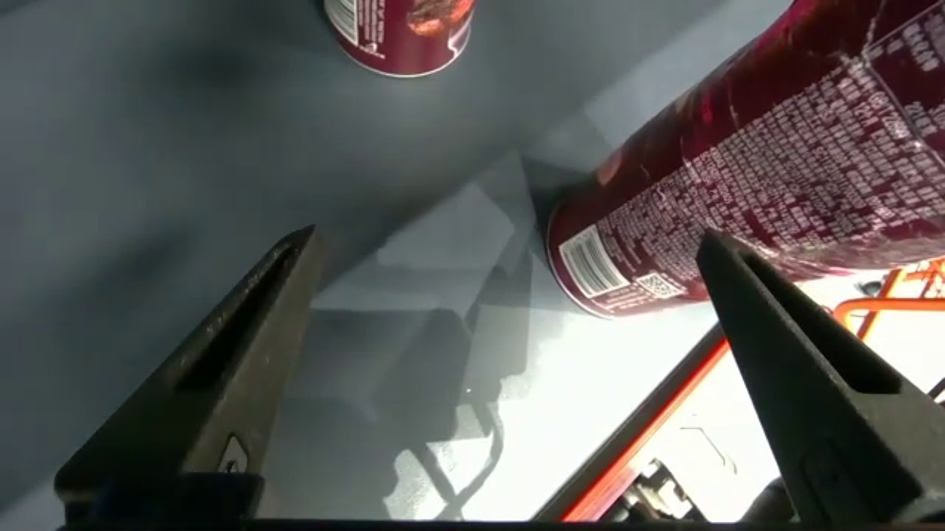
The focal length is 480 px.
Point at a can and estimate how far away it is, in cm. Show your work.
Pixel: (402, 37)
Opposite edges: (337, 39), (468, 39)
Apparent span = 468 - 337 = 131 px
Physical span ≈ 5.6 cm
Distance from the camera = focal length · physical span / apparent span = 480 · 5.6 / 131 = 20.5 cm
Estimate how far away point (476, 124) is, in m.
0.22
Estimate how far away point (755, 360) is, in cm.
9.9
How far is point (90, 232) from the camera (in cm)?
18.1
